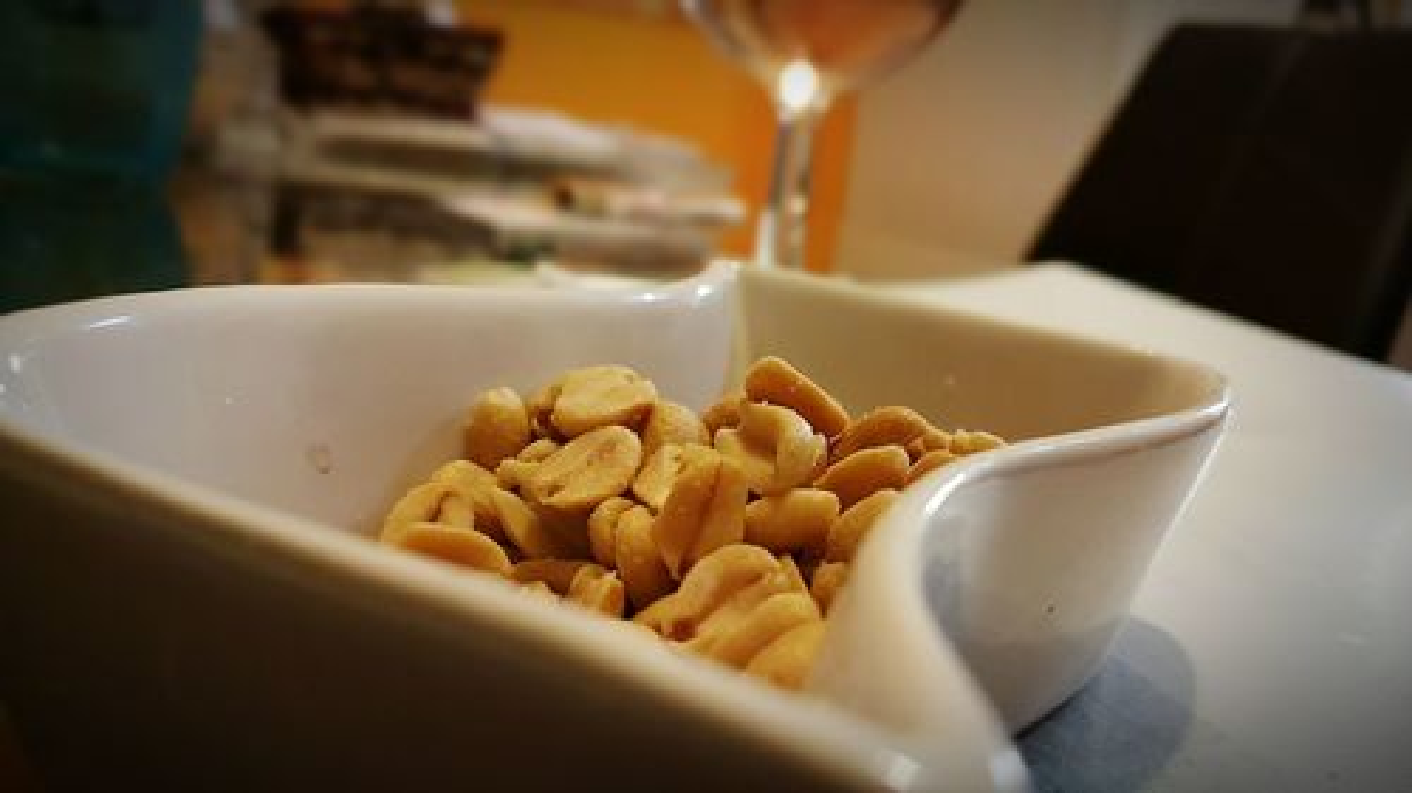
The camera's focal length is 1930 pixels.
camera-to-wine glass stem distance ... 54 centimetres
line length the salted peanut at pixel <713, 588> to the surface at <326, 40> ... 52 centimetres
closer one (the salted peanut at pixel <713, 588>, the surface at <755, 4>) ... the salted peanut at pixel <713, 588>
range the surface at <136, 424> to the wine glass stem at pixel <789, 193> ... 36 centimetres
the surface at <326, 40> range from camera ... 68 centimetres
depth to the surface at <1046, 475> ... 19 centimetres
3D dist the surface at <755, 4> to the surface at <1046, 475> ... 33 centimetres
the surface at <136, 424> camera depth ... 20 centimetres
